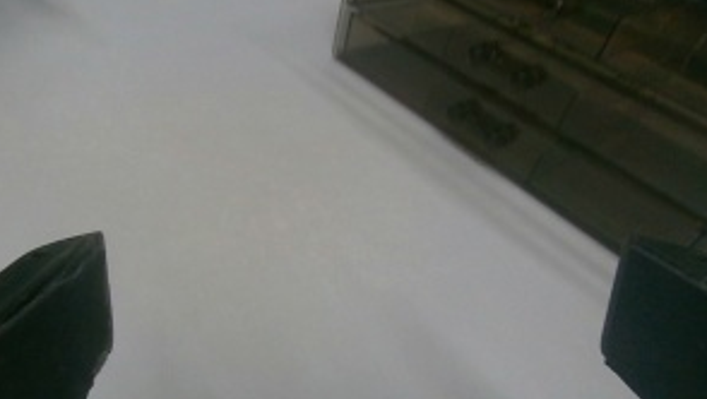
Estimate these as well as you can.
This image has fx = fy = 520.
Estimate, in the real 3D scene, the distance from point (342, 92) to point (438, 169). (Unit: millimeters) approx 81 millimeters
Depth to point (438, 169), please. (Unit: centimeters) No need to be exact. Estimated at 27 centimeters.
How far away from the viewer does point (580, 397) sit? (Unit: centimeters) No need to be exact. The depth is 19 centimeters.
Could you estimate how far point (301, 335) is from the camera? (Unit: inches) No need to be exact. Looks like 7 inches.
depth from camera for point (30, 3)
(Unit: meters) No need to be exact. About 0.33 meters from the camera.
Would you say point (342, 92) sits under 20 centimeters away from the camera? no
